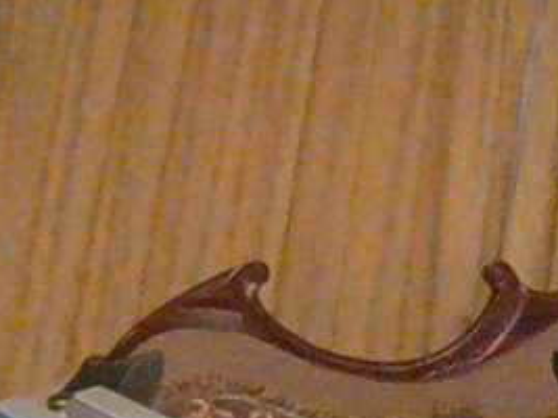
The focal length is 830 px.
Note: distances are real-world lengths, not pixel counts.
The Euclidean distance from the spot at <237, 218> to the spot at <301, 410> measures 0.85m.
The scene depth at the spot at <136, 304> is 2.39m.
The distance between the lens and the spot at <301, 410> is 1.65m.
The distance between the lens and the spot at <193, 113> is 2.38m.
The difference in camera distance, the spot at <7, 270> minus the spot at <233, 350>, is 0.57m.
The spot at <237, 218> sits 2.39m from the camera.
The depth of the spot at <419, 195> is 2.40m.
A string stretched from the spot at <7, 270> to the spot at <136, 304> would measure 0.38m.
